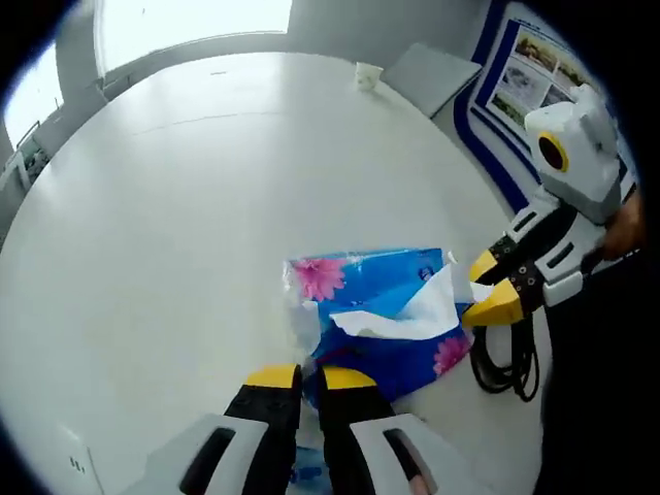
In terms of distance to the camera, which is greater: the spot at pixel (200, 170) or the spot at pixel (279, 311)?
spot at pixel (200, 170)
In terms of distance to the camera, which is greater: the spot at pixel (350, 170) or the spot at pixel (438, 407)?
spot at pixel (350, 170)
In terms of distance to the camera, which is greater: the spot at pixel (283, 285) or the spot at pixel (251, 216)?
spot at pixel (251, 216)
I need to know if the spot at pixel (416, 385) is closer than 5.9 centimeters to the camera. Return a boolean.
False
